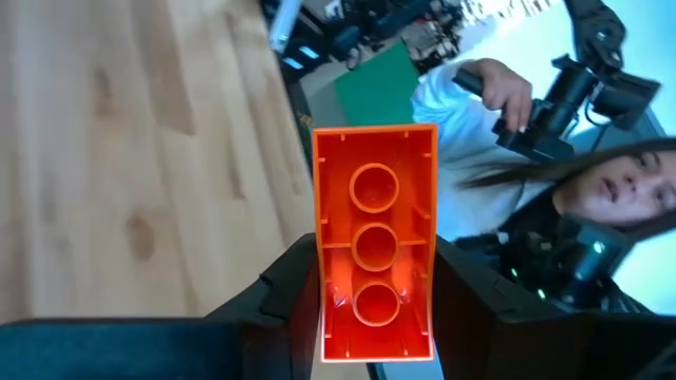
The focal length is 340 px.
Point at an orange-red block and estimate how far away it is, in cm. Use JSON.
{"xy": [374, 164], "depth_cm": 8.8}
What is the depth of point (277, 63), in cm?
52.7
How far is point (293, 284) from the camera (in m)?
0.072
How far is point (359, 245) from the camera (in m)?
0.096
